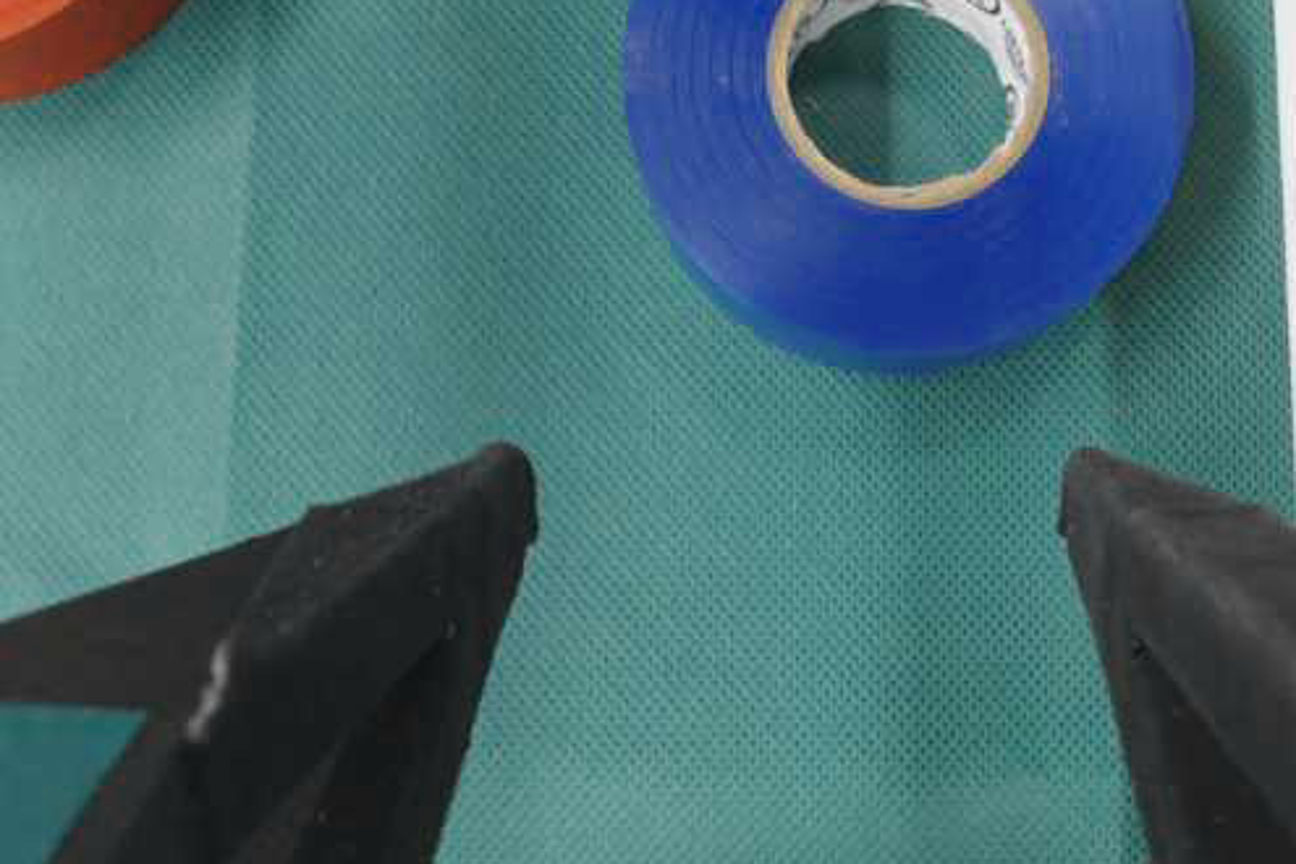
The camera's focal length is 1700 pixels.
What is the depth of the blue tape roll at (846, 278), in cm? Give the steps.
True span ≈ 7.3 cm
Edge pixels: (627, 85), (1189, 85)
Span in the image = 1189 - 627 = 562 px
Distance from the camera = focal length × true span / span in the image = 1700 × 7.3 / 562 = 22.1 cm
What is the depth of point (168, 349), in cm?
23.2
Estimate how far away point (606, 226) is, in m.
0.236
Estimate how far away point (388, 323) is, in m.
0.233
